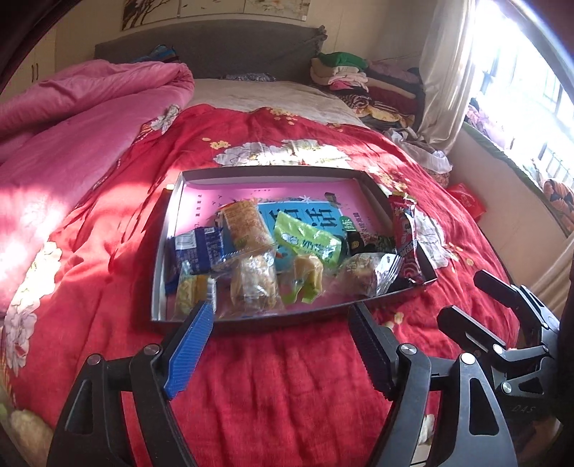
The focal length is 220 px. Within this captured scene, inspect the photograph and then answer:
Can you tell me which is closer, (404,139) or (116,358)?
(116,358)

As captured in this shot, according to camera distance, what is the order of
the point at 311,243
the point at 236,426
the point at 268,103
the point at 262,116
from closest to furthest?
the point at 236,426
the point at 311,243
the point at 262,116
the point at 268,103

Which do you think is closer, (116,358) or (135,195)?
(116,358)

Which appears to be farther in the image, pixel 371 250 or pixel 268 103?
pixel 268 103

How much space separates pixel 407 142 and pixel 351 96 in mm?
522

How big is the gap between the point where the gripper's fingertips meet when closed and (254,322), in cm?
5.3

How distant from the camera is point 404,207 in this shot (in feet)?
0.770

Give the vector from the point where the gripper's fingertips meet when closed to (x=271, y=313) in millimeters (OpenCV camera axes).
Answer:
(-10, 24, 57)

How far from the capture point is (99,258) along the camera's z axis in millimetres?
207

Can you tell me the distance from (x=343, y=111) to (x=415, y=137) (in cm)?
84.9

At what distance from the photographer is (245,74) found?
1372mm

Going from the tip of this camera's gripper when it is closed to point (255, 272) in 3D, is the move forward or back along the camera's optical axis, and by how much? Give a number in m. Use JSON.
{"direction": "forward", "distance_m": 0.053}

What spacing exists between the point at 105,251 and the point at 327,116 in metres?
0.876

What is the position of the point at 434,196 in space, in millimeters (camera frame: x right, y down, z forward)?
(352, -113, 415)

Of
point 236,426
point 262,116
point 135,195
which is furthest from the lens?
point 262,116

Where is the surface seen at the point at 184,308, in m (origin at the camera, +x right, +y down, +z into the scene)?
(-0.081, 0.051, 0.165)

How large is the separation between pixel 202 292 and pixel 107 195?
0.794ft

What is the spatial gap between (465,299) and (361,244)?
18.5cm

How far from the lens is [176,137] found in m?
0.412

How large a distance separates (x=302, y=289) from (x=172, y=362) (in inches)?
5.81

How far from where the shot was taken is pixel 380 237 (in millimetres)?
240

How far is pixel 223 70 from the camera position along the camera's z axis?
55.47 inches

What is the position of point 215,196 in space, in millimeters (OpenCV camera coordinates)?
(-95, -70, 300)

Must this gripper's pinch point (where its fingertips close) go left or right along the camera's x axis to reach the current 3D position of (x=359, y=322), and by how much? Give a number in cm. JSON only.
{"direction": "right", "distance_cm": 3.7}

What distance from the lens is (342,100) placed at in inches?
52.33

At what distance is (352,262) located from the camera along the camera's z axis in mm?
210

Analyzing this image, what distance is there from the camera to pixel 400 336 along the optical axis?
20.1 cm
